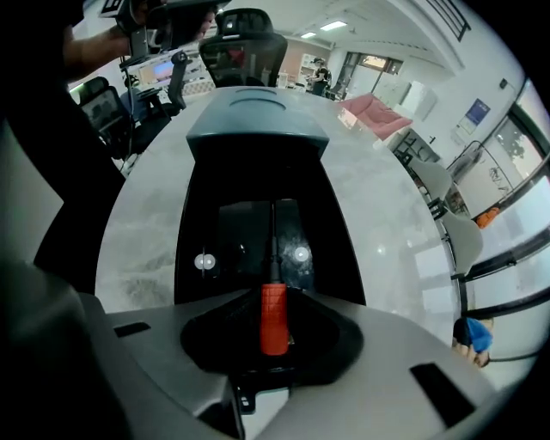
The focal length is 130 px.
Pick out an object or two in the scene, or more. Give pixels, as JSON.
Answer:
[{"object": "screwdriver", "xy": [272, 323]}, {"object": "box", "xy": [197, 207]}]

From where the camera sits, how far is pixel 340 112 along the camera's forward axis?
0.401 metres
